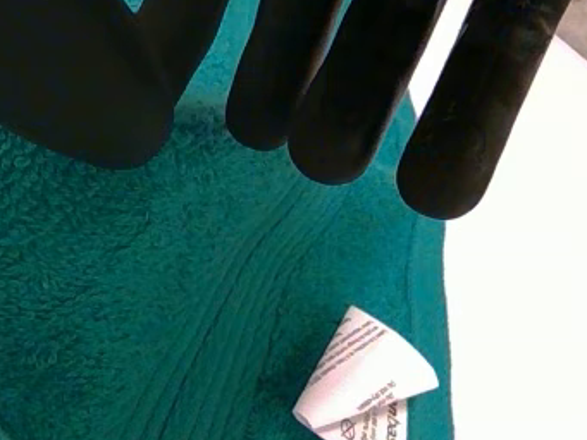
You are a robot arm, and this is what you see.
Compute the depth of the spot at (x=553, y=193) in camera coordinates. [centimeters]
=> 41.0 centimeters
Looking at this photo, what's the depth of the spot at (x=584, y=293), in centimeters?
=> 35.8 centimeters
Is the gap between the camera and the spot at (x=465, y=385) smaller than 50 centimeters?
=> yes
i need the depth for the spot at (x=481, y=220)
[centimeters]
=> 35.3 centimeters
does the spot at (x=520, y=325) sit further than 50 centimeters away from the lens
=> no
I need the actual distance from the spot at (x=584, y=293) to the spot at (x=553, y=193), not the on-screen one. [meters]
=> 0.074 meters
